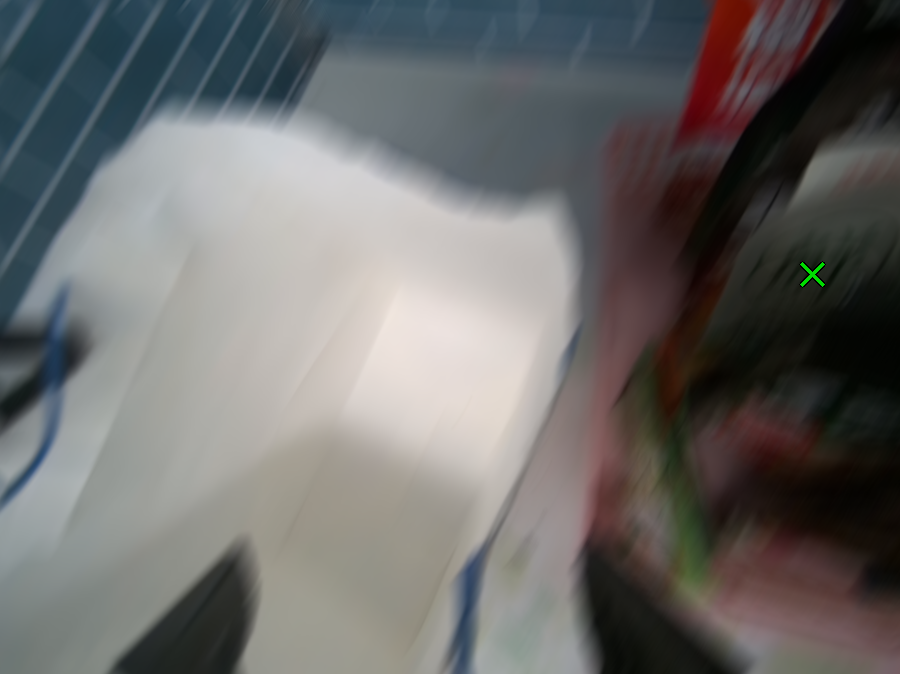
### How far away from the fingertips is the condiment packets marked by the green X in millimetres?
Roughly 234 millimetres

